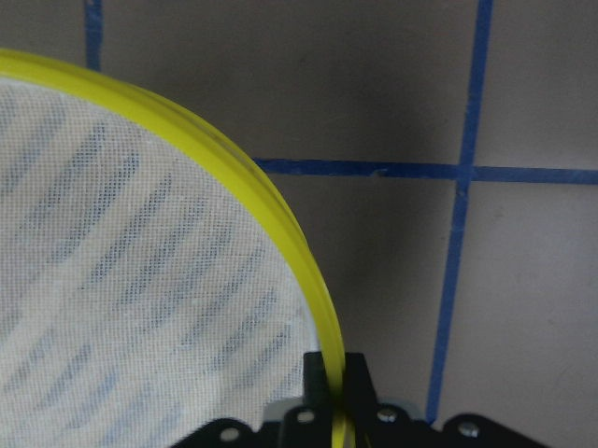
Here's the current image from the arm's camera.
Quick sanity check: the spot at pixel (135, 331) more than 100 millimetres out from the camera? Yes
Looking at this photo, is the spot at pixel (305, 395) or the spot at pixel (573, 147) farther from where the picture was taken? spot at pixel (573, 147)
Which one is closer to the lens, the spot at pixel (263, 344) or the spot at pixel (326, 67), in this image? spot at pixel (263, 344)
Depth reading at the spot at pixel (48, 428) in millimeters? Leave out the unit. 180
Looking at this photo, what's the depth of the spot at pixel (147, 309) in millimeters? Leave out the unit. 173
